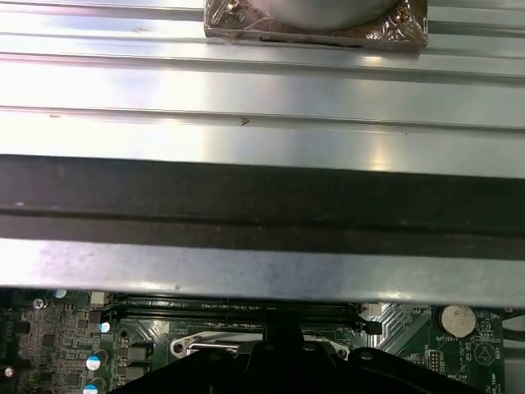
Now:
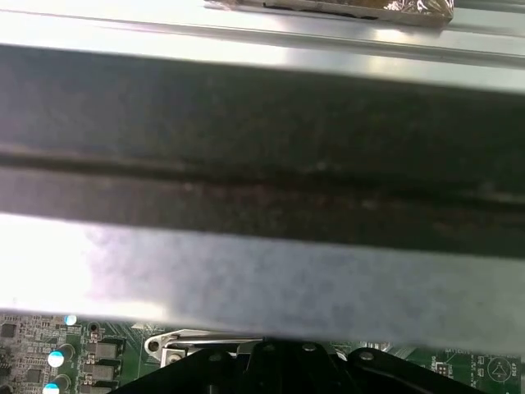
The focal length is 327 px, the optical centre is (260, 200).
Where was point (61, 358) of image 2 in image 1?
[98, 362]
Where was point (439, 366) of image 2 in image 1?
[431, 353]
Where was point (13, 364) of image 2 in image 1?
[54, 370]
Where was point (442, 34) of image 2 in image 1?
[420, 57]
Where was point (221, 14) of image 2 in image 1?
[223, 49]
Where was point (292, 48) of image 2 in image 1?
[289, 76]
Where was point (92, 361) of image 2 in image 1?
[124, 364]
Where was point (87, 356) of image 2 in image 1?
[119, 360]
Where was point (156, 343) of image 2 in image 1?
[180, 345]
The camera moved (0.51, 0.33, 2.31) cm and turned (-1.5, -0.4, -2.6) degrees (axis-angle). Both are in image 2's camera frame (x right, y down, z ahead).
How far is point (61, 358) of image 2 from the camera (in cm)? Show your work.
In image 1: (98, 362)
Lens distortion: small
Without the rotation = (98, 362) rotated by (1.5, 0.4, 2.6) degrees = (96, 344)
Shift in x = 96 − 61 = 35 px
Pixels from centre = 96 − 260 = -164 px
Depth = (focal length × move right − pixels from centre × move ahead) ÷ shift = (327 × 0.51 − (-164) × 2.31) ÷ 35 = (166.77 − (-378.84)) ÷ 35 = 545.61 ÷ 35 = 15.6 cm
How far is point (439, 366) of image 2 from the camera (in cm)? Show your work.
In image 1: (431, 353)
Lens distortion: small
Without the rotation = (431, 353) rotated by (1.5, 0.4, 2.6) degrees = (425, 351)
Shift in y = 351 − 366 = -15 px
Pixels from centre = 351 − 200 = 151 px
Depth = (focal length × move down − pixels from centre × move ahead) ÷ shift = (327 × 0.33 − 151 × 2.31) ÷ (-15) = (107.91 − 348.81) ÷ (-15) = -240.9 ÷ (-15) = 16.1 cm
